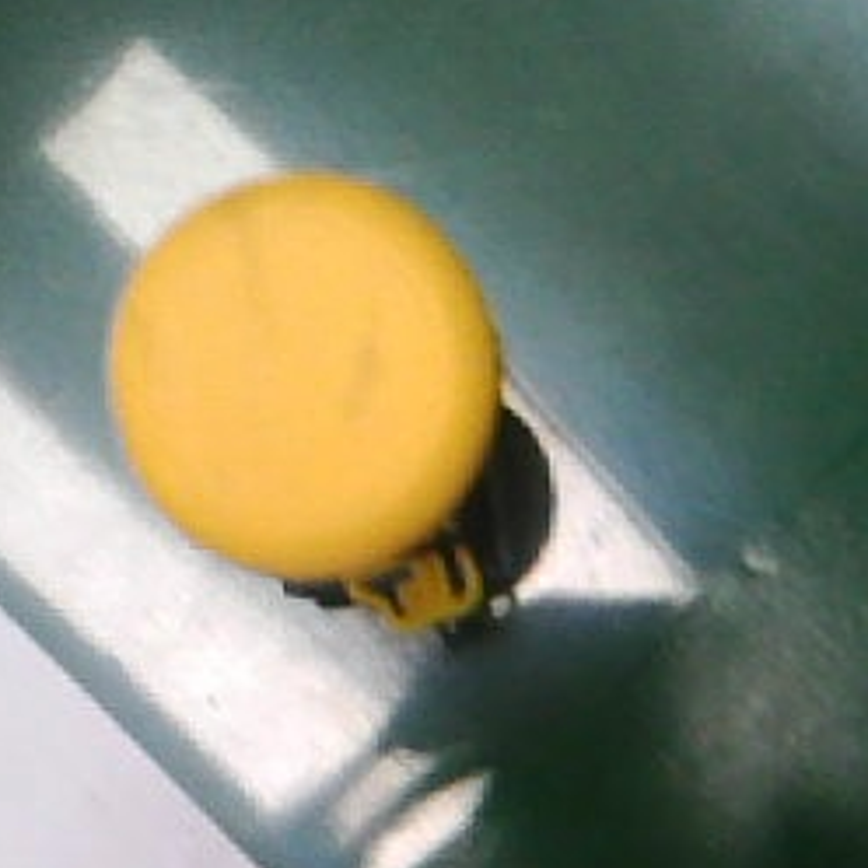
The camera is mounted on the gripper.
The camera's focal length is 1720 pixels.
Question: Is the yellow button more than 7.5 centimetres in width?
A. No B. Yes
Answer: A

